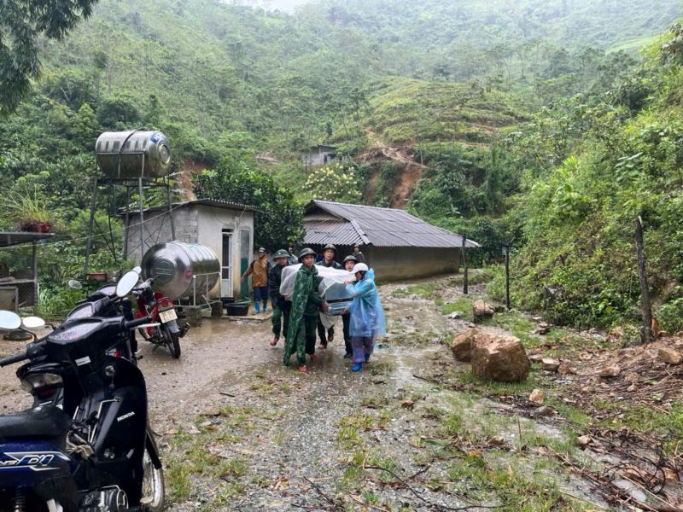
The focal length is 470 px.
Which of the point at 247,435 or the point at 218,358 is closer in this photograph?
the point at 247,435

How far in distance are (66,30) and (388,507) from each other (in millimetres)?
12413

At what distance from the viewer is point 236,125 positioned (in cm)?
4528

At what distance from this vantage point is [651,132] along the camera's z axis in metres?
9.83

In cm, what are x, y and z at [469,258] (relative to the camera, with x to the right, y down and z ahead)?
(762, 13, 2834)

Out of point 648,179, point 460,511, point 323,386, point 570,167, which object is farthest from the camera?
point 570,167

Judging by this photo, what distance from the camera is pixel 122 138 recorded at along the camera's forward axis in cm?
1085

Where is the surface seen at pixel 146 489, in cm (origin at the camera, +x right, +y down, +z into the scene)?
(-129, 154, 313)

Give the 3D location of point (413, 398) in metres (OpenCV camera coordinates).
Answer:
(0.89, 1.76, 5.89)

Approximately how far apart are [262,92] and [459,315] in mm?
44879

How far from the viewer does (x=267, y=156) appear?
44.1m

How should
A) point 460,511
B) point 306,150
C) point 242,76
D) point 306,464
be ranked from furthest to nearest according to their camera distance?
point 242,76, point 306,150, point 306,464, point 460,511

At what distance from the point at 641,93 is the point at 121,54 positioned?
1652 inches

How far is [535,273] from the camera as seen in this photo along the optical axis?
12.9 metres

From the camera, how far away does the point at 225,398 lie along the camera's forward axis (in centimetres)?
585

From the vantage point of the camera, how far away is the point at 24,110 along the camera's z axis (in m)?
26.7

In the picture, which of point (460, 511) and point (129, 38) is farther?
point (129, 38)

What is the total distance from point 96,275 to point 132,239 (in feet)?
10.8

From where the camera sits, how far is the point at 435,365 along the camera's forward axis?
7.55 metres

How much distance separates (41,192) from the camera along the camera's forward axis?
67.0 ft

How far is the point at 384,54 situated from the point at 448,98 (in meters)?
34.5

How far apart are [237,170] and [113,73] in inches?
1186

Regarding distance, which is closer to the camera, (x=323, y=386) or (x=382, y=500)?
(x=382, y=500)
